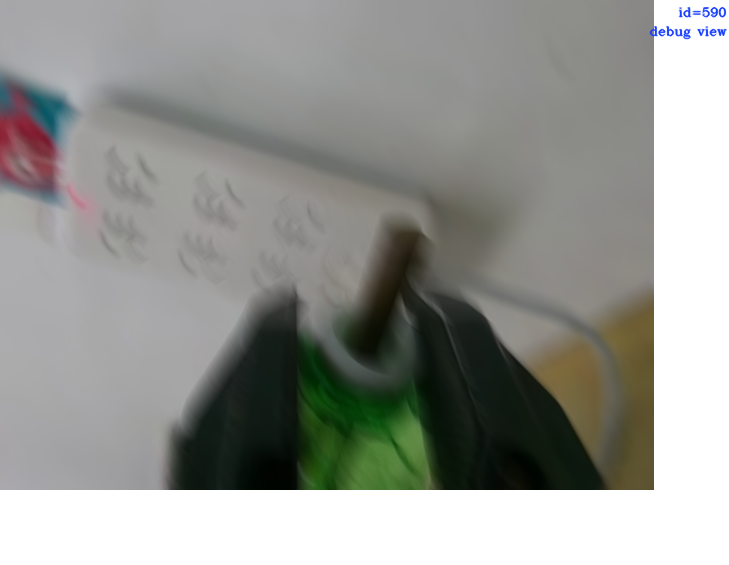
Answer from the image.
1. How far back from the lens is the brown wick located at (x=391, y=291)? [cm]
8.0
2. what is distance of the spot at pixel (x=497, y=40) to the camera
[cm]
20.4
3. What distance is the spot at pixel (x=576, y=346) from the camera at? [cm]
35.0
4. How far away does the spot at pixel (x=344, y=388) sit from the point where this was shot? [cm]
8.3
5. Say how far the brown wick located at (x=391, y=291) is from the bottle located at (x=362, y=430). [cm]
2.7
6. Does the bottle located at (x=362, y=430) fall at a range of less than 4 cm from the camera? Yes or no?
no
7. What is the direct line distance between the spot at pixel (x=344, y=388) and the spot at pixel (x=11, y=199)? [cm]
29.5
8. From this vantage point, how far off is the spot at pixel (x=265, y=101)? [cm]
23.1
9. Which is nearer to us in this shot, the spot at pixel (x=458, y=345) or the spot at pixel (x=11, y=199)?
spot at pixel (x=458, y=345)
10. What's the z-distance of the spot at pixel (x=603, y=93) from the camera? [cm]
21.8
